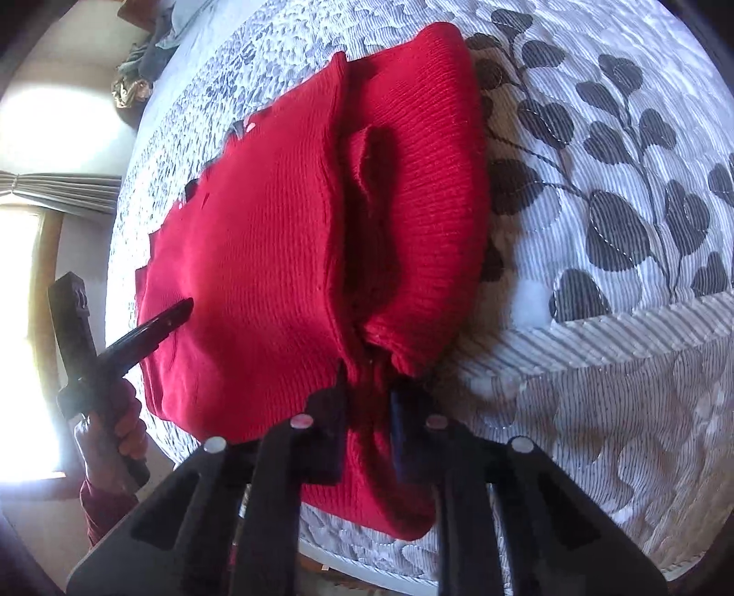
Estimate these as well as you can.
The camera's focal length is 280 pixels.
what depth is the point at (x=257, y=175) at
About 0.156 meters.
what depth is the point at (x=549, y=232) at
About 0.083 meters.
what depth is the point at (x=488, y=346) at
About 0.097 meters.
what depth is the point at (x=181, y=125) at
About 0.402 meters.
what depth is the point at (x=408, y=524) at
About 0.095 meters.
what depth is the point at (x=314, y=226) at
About 0.117 meters.
